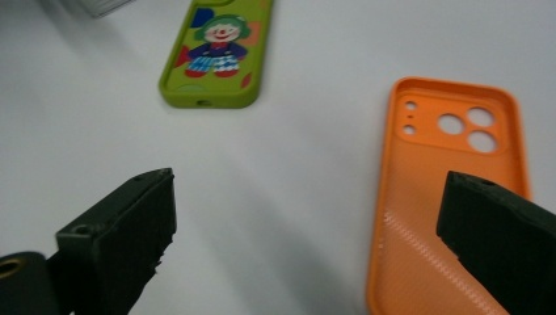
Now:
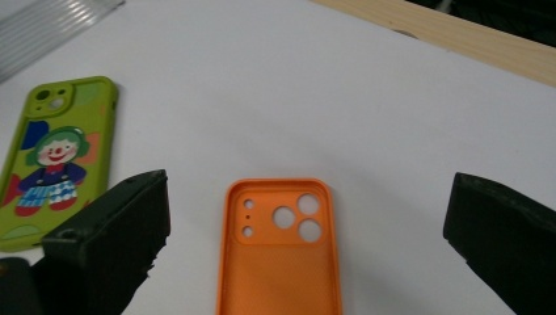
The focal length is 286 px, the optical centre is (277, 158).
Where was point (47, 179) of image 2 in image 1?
[212, 52]
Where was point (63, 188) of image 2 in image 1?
[226, 61]
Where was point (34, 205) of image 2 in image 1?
[201, 70]
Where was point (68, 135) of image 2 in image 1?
[231, 21]
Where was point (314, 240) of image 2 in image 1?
[486, 151]
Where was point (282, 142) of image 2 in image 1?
[450, 56]
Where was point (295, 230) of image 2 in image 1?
[464, 138]
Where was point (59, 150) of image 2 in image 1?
[223, 31]
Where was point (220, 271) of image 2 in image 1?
[381, 156]
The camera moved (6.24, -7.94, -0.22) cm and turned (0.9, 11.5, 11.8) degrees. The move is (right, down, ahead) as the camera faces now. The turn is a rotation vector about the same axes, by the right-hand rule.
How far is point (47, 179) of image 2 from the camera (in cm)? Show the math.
Match in image 1: (212, 52)
Lens distortion: small
Without the rotation = (212, 52) rotated by (-0.9, -11.5, -11.8) degrees = (127, 72)
Disparity in y = 72 - 179 = -107 px
Pixels from centre = 72 - 158 = -86 px
Depth = (focal length * move down - pixels from centre * move ahead) / disparity = (286 * (-7.94) - (-86) * (-0.22)) / (-107) = (-2270.84 - 18.92) / (-107) = -2289.76 / (-107) = 21.4 cm
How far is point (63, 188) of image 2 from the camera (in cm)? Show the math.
Match in image 1: (226, 61)
Lens distortion: small
Without the rotation = (226, 61) rotated by (-0.9, -11.5, -11.8) degrees = (144, 79)
Disparity in y = 79 - 188 = -109 px
Pixels from centre = 79 - 158 = -79 px
Depth = (focal length * move down - pixels from centre * move ahead) / disparity = (286 * (-7.94) - (-79) * (-0.22)) / (-109) = (-2270.84 - 17.38) / (-109) = -2288.22 / (-109) = 21.0 cm
